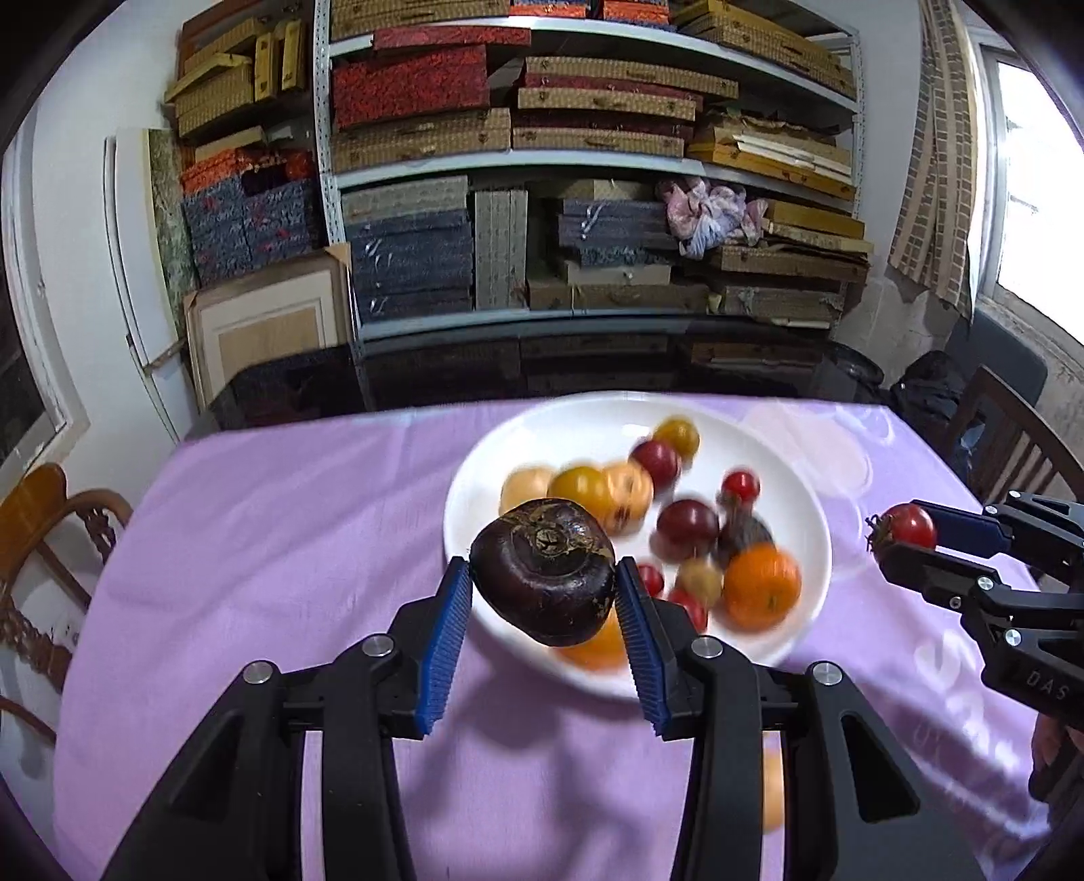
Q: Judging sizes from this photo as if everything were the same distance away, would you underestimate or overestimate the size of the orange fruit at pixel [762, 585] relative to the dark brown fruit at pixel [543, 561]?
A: Underestimate
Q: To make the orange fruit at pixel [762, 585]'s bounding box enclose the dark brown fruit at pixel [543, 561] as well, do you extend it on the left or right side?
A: Left
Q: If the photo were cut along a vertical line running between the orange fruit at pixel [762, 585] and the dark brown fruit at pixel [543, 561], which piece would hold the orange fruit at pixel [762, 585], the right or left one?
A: Right
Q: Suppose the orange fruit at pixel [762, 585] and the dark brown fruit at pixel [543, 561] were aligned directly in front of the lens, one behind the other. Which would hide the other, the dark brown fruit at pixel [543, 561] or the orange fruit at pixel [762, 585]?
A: The dark brown fruit
